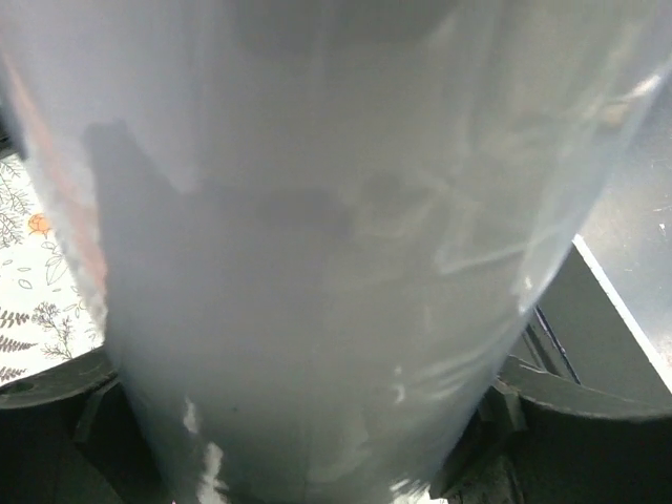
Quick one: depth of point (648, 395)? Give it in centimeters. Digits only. 31.0
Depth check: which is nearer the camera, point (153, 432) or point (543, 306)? point (153, 432)
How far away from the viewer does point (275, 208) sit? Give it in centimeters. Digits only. 4.6
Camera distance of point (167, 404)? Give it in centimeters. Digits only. 6.8
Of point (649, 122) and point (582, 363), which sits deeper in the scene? point (649, 122)
